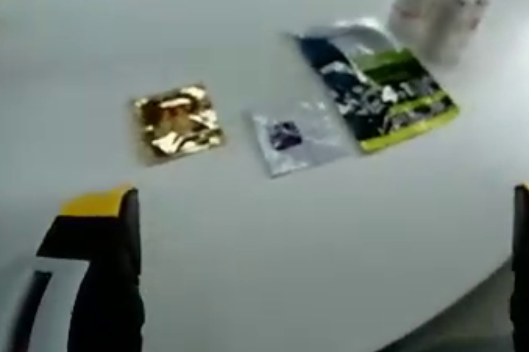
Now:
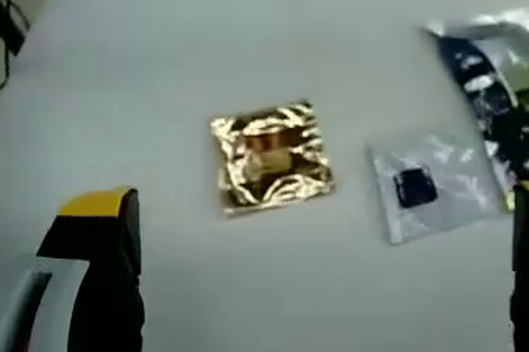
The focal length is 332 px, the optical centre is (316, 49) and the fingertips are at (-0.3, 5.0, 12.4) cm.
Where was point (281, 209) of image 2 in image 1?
[186, 157]
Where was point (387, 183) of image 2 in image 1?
[264, 135]
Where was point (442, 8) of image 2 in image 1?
[305, 18]
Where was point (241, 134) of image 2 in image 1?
[154, 108]
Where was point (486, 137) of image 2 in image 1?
[339, 103]
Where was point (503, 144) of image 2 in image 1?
[354, 107]
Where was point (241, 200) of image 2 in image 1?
[155, 152]
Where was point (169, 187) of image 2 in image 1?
[98, 153]
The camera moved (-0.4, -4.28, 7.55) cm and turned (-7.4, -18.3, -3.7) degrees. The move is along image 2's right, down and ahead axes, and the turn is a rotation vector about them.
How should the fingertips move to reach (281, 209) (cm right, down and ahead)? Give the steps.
In image 1: (186, 157)
Lens distortion: noticeable, but triangulation still works here
Without the rotation = (186, 157) rotated by (7.4, 18.3, 3.7) degrees = (296, 101)
Shift in y = 101 - 209 = -108 px
Pixels from centre = 101 - 49 = 52 px
Depth = (focal length * move down - pixels from centre * move ahead) / shift = (332 * (-4.28) - 52 * 7.55) / (-108) = (-1420.96 - 392.6) / (-108) = -1813.56 / (-108) = 16.8 cm
Right of the camera ≈ -1.9 cm
Down from the camera ≈ 8.9 cm
From the fingertips = (right, down, depth) - fingertips = (-1.9, 8.9, 16.8) - (-0.3, 5.0, 12.4) = (-1.6, 3.9, 4.4) cm
Between the fingers? no
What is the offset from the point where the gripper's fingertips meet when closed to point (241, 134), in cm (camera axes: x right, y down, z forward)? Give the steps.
In image 1: (154, 108)
Lens distortion: noticeable, but triangulation still works here
Without the rotation = (154, 108) rotated by (7.4, 18.3, 3.7) degrees = (271, 55)
Shift in y = 55 - 134 = -79 px
Pixels from centre = 55 - 49 = 6 px
Depth = (focal length * move down - pixels from centre * move ahead) / shift = (332 * (-4.28) - 6 * 7.55) / (-79) = (-1420.96 - 45.3) / (-79) = -1466.26 / (-79) = 18.6 cm
Right of the camera ≈ -4.3 cm
Down from the camera ≈ 4.9 cm
From the fingertips = (right, down, depth) - fingertips = (-4.3, 4.9, 18.6) - (-0.3, 5.0, 12.4) = (-4.0, -0.1, 6.2) cm
Between the fingers? no
